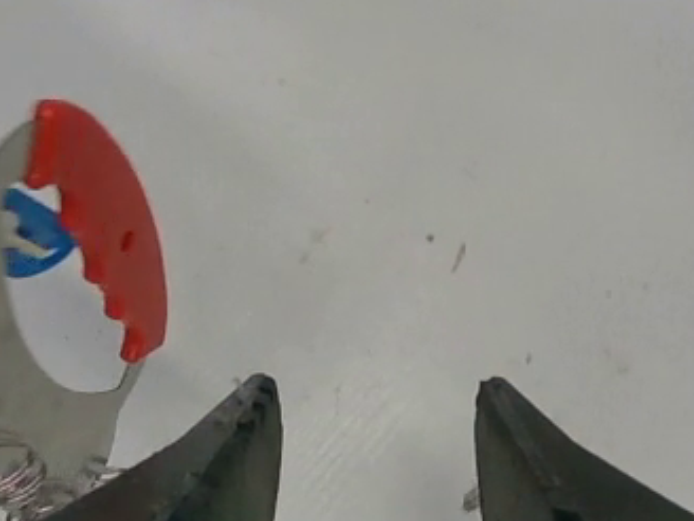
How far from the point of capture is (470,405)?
0.370 metres

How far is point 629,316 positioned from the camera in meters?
0.370

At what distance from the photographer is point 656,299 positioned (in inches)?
14.59

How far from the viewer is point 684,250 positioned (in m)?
0.374

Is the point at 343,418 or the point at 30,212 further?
the point at 343,418

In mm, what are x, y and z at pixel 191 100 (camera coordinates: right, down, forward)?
(-78, -81, 425)

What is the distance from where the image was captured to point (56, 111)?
0.632 feet

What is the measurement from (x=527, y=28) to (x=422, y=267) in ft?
0.436

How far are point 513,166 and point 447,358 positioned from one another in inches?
3.86

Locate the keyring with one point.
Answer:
[100,223]

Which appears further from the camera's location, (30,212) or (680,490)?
(680,490)

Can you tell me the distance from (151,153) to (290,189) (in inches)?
2.94

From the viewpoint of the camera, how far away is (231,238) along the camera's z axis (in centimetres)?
40.4

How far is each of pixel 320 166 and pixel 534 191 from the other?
10.4 cm

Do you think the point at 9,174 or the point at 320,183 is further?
the point at 320,183

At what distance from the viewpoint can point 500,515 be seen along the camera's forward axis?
0.380 feet

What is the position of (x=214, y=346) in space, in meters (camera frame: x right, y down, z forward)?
(-0.062, 0.041, 0.392)

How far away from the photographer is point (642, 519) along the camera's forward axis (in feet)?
0.267
